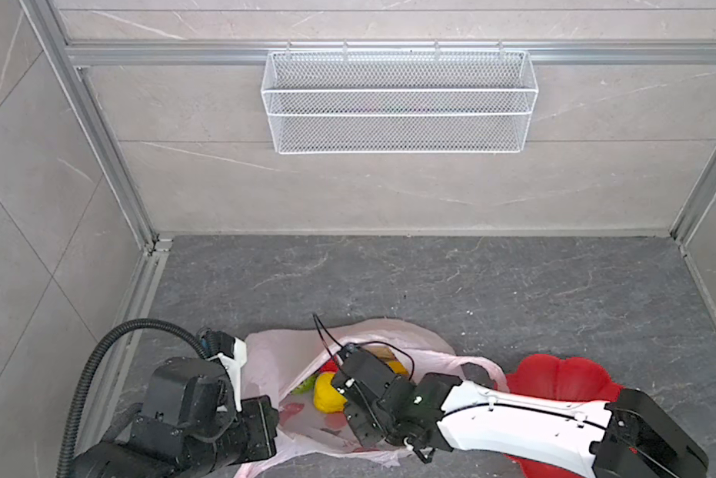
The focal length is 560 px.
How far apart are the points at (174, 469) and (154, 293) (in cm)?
73.2
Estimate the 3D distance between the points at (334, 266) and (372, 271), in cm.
8.2
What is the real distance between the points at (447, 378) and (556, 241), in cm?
68.5
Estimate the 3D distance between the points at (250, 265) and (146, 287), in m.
0.222
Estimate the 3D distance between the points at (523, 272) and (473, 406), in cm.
62.4
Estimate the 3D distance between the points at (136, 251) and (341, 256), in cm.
46.9
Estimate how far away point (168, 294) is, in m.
1.137
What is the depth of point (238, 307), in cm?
111.0
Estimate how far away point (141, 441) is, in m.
0.503
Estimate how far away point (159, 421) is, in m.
0.499
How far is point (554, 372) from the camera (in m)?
0.984
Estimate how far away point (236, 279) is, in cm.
115.8
